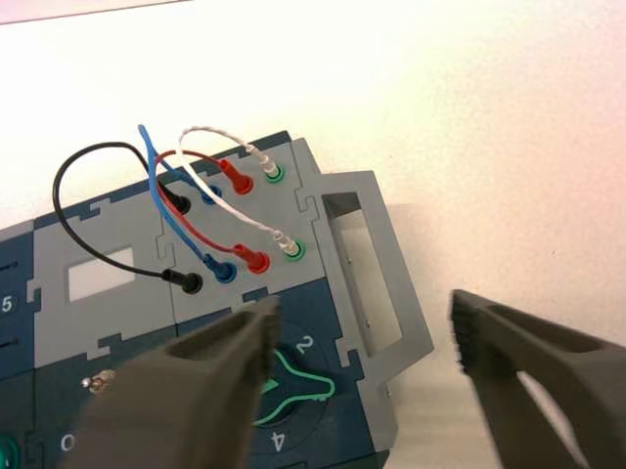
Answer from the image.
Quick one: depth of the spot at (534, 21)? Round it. 0.34 m
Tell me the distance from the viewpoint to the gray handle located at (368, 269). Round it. 0.31 m
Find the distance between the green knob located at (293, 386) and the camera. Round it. 0.24 m
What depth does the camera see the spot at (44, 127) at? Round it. 0.39 m
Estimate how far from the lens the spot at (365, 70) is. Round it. 0.36 m
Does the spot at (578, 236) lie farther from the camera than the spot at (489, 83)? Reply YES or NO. NO
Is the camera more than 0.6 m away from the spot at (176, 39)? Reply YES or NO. NO
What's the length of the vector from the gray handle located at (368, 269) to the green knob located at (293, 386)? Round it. 0.11 m
